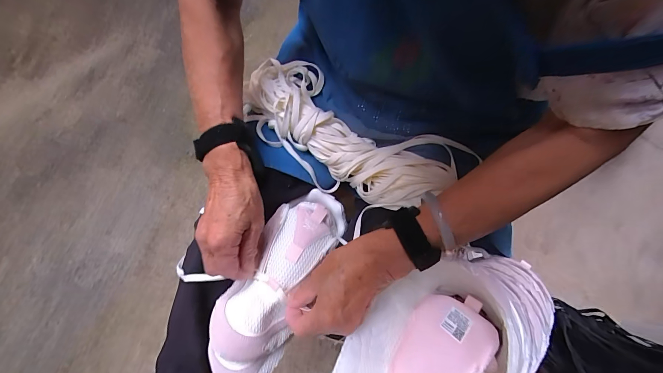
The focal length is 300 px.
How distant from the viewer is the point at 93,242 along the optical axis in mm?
729

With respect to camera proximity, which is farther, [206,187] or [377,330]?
[206,187]

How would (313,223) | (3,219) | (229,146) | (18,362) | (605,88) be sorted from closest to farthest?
(605,88) < (229,146) < (313,223) < (18,362) < (3,219)

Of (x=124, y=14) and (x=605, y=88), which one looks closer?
(x=605, y=88)

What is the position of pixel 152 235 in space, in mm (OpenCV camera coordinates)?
(-438, 119, 739)

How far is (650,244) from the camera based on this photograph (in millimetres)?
777

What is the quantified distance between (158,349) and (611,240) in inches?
44.29

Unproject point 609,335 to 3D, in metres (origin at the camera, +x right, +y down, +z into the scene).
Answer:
(0.549, 0.293, 0.598)

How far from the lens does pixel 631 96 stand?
195mm

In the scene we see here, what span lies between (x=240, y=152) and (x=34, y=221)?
78.5 centimetres

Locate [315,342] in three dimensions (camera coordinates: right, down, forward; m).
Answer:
(-0.035, 0.338, 0.657)

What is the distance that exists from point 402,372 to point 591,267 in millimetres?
718

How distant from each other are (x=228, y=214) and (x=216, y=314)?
4.90 inches

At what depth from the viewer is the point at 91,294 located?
2.264 ft

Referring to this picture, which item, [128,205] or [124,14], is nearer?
[128,205]

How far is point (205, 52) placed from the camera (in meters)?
0.32

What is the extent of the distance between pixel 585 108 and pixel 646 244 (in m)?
0.87

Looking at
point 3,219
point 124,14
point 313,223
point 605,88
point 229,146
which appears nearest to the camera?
point 605,88

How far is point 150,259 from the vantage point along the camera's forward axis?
71.9cm

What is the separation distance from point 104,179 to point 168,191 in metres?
0.17

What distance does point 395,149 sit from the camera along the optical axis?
0.39 metres

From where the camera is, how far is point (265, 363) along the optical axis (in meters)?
0.35

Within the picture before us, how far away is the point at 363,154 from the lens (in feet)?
1.27
